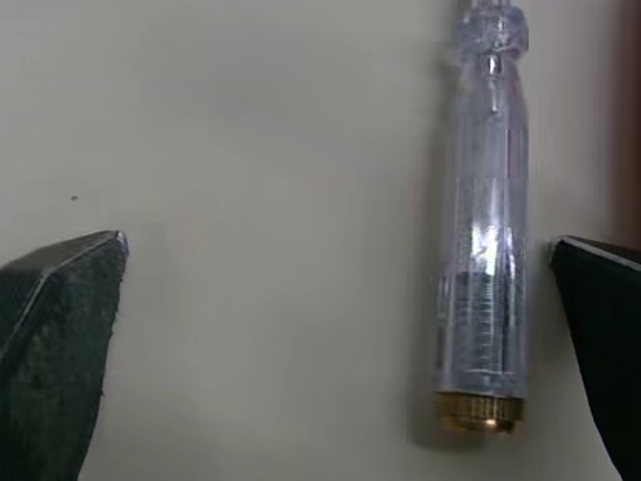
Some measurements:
> At what distance from the camera does the spot at (242, 328) appear? (Unit: millimetres) No need to be exact. Number only.
94
> At what distance from the camera does the spot at (546, 117) appear? (Unit: millimetres) No need to be exact. Number only.
107
> At what distance from the camera does the spot at (338, 377) appear? (Unit: millimetres) No need to be exact. Number only.
92
> At what distance from the camera does the spot at (323, 309) appear? (Unit: millimetres) No need to be exact. Number only.
95
> At what distance from the camera does the spot at (466, 427) appear? (Unit: millimetres) No need to be exact. Number only.
86
> At what distance from the camera does the spot at (120, 454) appear? (Unit: millimetres) No need to be exact. Number only.
86
> How far is it from the spot at (466, 427) over to the spot at (394, 9)? (Unit: millimetres) No need to be exact. Number only.
74
> Report the point-to-point distance between the spot at (323, 309) and the spot at (242, 328). (Unit: millimetres) No need to be exact. Number only.
13
